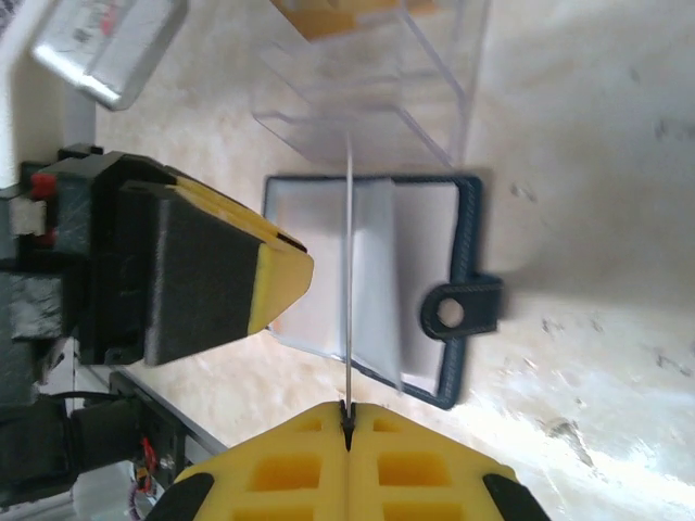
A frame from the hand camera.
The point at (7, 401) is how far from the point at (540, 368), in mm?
177 mm
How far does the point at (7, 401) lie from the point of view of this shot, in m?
0.117 m
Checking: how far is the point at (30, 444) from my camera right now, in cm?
36.4 cm
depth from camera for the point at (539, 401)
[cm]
16.7 cm
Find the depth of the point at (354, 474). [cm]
6.3 cm
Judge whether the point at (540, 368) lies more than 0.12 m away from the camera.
Yep
